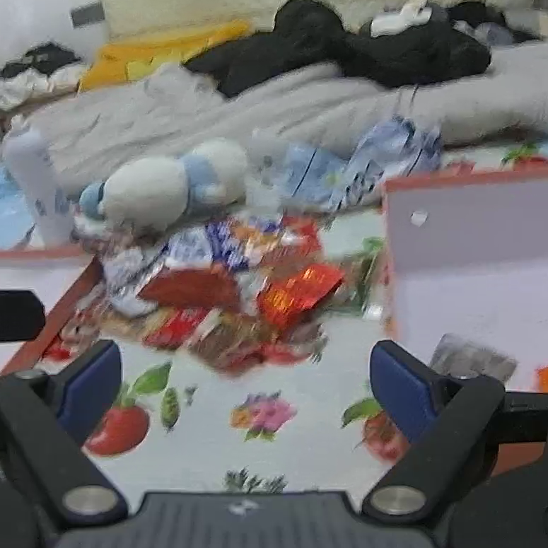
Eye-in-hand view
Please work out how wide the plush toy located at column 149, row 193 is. Best guess: 99mm.
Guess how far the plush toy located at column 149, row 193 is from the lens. 738mm or so.
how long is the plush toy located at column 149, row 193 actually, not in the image Somewhere around 261mm.
